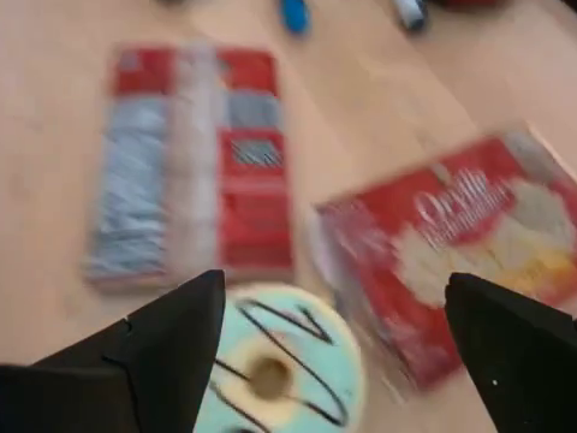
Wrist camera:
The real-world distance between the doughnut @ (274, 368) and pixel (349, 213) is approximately 9.0 centimetres.
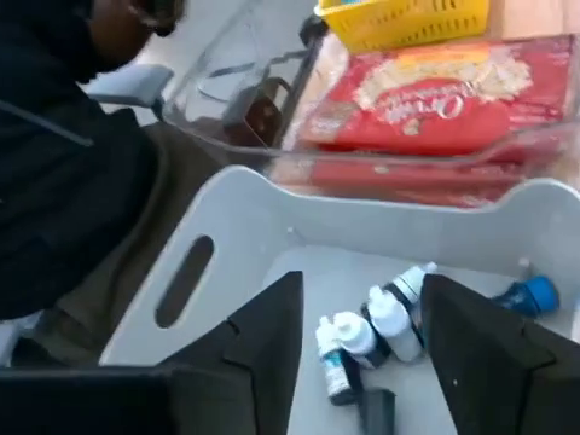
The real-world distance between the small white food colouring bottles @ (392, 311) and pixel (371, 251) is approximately 6.7 centimetres.
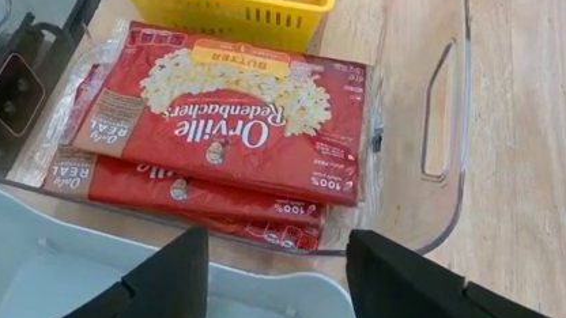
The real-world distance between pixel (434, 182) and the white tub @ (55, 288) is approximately 21.1 centimetres.
